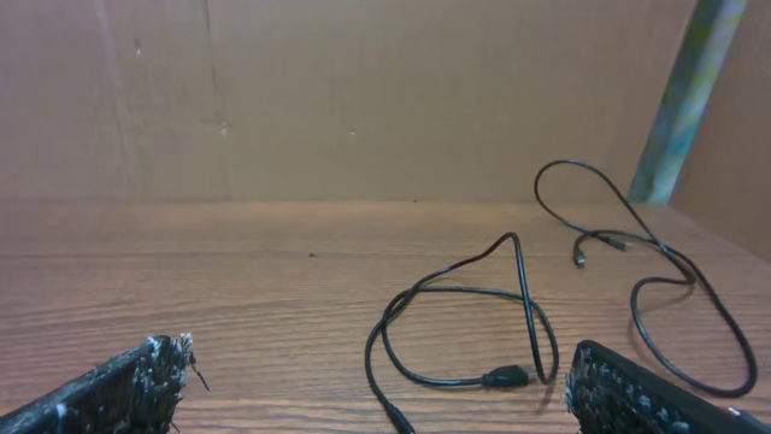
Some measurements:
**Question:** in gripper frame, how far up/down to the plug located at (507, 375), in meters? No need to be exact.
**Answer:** 0.17 m down

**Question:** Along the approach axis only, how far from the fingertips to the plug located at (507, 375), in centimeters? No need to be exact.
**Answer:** About 16 cm

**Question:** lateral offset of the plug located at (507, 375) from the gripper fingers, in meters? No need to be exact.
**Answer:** 0.10 m to the right

